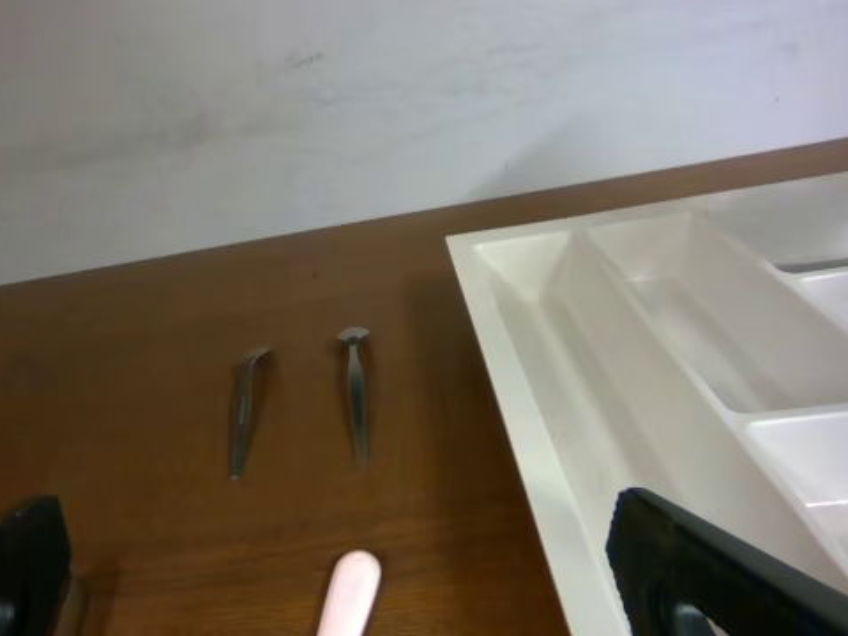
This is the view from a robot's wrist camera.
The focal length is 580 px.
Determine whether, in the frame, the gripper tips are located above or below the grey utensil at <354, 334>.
below
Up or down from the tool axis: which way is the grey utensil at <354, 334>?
down
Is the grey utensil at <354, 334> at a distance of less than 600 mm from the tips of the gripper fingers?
yes
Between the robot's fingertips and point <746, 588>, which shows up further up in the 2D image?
the robot's fingertips
